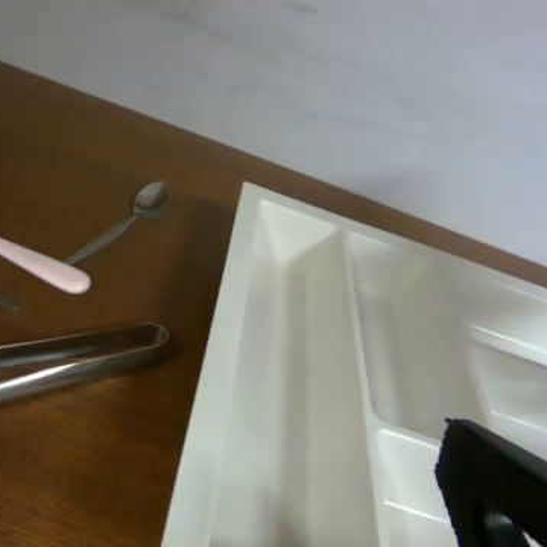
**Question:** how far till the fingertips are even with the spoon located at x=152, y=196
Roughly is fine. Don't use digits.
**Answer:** Three hundred seventy-seven millimetres.

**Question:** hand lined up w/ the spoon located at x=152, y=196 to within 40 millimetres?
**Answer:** No.

